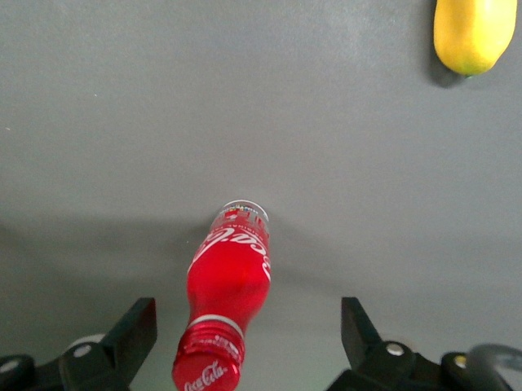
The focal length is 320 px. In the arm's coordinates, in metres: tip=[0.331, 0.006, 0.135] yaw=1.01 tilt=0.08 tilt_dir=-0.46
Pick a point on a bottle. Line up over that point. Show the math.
Bottle: at (229, 270)
Spot straight below the gripper: (244, 303)
Offset right in the image ≈ -0.007 m
Offset up in the image ≈ 0.017 m
Image right, in the arm's axes = (cos(yaw), sin(yaw)) = (cos(1.01), sin(1.01)) = (0.532, 0.847)
Image up, in the arm's axes = (-sin(yaw), cos(yaw)) = (-0.847, 0.532)
Move = offset right · image right + offset up · image up = -0.007 · (0.532, 0.847) + 0.017 · (-0.847, 0.532) = (-0.018, 0.003) m
New position = tip + move = (0.331, 0.006) + (-0.018, 0.003) = (0.313, 0.009) m
Length of the move = √((-0.018)² + 0.003²) = 0.018 m
Already lined up (within 0.02 m)? 0.018 < 0.02, so yes
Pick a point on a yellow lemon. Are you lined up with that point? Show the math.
Yellow lemon: at (474, 30)
Spot straight below the gripper: (244, 303)
Offset right in the image ≈ 0.168 m
Offset up in the image ≈ 0.152 m
Image right, in the arm's axes = (cos(yaw), sin(yaw)) = (cos(1.01), sin(1.01)) = (0.532, 0.847)
Image up, in the arm's axes = (-sin(yaw), cos(yaw)) = (-0.847, 0.532)
Move = offset right · image right + offset up · image up = 0.168 · (0.532, 0.847) + 0.152 · (-0.847, 0.532) = (-0.039, 0.223) m
New position = tip + move = (0.331, 0.006) + (-0.039, 0.223) = (0.292, 0.229) m
Length of the move = √((-0.039)² + 0.223²) = 0.226 m
Lined up (within 0.02 m)? 0.226 ≥ 0.02, so no
